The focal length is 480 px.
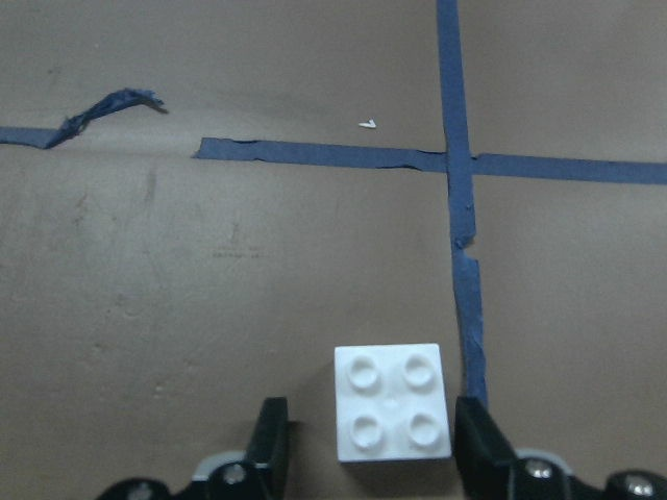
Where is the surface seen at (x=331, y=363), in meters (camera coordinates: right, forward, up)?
(-0.003, 0.163, -0.039)

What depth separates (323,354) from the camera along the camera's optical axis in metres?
0.16

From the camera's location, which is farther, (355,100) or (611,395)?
(355,100)

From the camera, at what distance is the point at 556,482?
0.344 ft

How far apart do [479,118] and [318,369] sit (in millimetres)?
124

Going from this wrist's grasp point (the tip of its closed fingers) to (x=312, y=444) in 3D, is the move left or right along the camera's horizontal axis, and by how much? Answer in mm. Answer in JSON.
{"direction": "left", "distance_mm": 20}

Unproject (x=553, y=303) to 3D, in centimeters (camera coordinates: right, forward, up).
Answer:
(7.7, 17.4, -2.1)

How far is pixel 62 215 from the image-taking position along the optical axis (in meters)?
0.18

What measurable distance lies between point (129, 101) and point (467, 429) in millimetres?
182

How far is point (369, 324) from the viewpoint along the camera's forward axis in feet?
0.55

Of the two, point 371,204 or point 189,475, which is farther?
point 371,204

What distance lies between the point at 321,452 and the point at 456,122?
0.14 meters

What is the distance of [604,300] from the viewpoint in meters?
0.17

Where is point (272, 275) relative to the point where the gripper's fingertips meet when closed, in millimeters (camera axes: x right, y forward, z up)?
(-35, 15, 50)

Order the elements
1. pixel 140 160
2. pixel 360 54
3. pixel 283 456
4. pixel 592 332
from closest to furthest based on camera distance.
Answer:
pixel 283 456 < pixel 592 332 < pixel 140 160 < pixel 360 54

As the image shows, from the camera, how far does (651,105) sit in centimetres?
21.0

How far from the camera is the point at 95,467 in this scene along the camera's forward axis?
0.487ft

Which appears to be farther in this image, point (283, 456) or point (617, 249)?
point (617, 249)

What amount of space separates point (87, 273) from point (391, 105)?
0.449 feet

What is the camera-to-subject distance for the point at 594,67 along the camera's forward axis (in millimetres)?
218

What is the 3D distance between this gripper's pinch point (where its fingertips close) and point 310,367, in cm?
2.9

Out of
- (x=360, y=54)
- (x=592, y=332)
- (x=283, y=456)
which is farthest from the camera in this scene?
(x=360, y=54)

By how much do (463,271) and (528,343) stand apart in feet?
0.11

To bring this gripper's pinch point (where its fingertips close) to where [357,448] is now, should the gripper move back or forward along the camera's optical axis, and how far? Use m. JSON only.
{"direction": "back", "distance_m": 0.027}

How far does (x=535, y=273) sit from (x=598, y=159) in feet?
0.20

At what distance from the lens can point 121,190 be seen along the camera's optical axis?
0.611 feet

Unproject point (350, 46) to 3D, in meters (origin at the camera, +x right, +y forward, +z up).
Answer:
(0.005, 0.218, 0.091)
